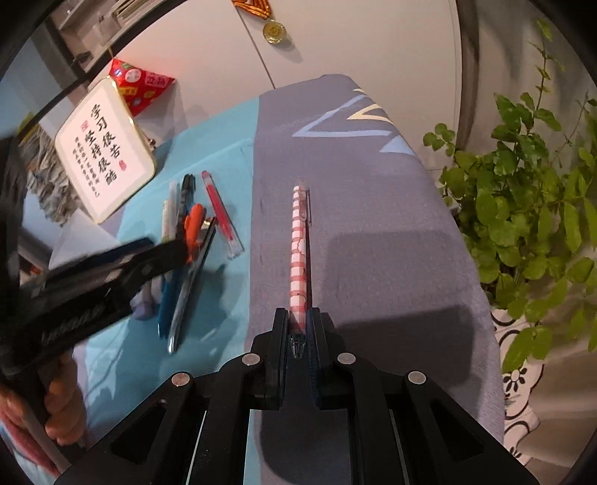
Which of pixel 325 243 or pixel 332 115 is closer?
pixel 325 243

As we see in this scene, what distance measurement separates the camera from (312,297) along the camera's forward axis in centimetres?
14.2

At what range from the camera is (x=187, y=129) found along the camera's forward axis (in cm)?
39.3

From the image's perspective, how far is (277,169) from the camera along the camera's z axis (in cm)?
21.6

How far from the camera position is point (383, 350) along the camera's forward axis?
11.2 centimetres

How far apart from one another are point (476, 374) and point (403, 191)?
0.450 ft

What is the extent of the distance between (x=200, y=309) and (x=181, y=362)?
0.045 metres

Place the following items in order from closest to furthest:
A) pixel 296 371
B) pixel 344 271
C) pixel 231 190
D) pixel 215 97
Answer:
pixel 296 371 < pixel 344 271 < pixel 231 190 < pixel 215 97

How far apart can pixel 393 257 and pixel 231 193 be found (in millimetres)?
166

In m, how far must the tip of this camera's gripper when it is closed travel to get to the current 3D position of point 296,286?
0.019

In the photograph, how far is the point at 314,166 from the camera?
20.1 centimetres

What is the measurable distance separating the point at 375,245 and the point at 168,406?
0.464 feet

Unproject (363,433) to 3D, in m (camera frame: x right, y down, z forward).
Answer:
(0.018, 0.047, 0.045)

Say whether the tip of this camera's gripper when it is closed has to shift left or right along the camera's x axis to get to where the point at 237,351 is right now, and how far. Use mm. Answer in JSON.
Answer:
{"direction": "left", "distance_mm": 40}

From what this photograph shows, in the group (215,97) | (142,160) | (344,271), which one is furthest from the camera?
(215,97)

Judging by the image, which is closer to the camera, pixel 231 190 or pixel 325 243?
pixel 325 243

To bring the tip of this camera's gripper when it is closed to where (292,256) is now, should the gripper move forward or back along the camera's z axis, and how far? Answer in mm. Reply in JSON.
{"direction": "forward", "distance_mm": 21}

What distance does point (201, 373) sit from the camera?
137 millimetres

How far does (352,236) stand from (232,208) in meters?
0.117

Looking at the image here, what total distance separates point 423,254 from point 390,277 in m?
0.027

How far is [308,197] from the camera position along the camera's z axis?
184mm

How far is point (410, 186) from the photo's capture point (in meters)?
0.158

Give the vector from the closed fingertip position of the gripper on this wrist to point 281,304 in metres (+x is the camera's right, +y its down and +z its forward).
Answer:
(-0.011, -0.005, 0.017)

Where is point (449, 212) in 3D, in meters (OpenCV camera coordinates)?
(0.112, -0.031, 0.139)

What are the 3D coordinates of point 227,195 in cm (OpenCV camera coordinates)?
(-7.0, -6.0, 22.1)

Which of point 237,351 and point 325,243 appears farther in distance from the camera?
point 325,243

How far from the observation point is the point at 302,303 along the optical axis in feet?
0.421
